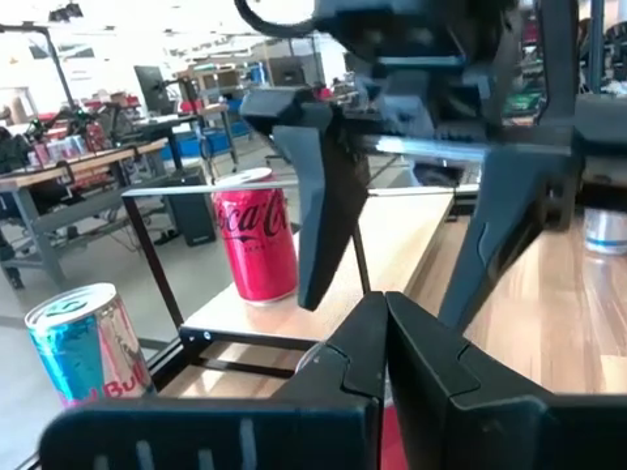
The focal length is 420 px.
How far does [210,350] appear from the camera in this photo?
44.6 cm

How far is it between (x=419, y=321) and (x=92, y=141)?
3.822 metres

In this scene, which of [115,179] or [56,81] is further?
[56,81]

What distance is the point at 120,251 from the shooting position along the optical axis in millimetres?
3730

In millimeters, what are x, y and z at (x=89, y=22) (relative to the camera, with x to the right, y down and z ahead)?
(-2131, -2030, 4213)

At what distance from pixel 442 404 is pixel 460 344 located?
0.051ft

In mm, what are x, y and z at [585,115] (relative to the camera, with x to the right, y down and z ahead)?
(92, -40, 135)

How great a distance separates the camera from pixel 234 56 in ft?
15.800

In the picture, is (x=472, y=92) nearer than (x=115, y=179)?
Yes

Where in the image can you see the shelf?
[321,311]

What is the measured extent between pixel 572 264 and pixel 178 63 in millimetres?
4838

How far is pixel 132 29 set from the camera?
437.9cm

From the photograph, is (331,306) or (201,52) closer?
(331,306)

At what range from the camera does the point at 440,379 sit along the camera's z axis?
0.062m

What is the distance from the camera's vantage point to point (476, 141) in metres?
0.165

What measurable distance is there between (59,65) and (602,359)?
481.9cm

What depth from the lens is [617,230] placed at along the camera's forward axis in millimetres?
450

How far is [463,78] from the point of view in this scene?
15.9 cm
